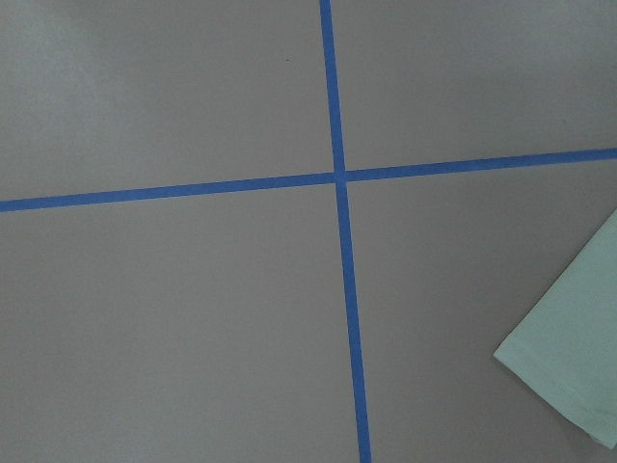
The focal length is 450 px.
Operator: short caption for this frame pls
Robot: Pale green cloth beside crossed blue lines
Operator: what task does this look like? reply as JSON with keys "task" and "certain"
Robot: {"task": "possibly handling or folding a pale green cloth", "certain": false}
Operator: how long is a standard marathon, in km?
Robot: A standard marathon is 42.195 km long.
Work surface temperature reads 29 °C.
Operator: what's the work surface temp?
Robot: The work surface is at 29 °C.
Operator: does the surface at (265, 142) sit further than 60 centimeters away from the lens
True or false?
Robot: false
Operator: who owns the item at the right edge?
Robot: Can't tell who owns it from the photo.
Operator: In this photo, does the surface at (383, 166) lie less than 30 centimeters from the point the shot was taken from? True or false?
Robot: false
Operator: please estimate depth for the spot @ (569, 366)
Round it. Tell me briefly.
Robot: Roughly 38 centimeters.
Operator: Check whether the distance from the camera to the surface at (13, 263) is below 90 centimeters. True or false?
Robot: true
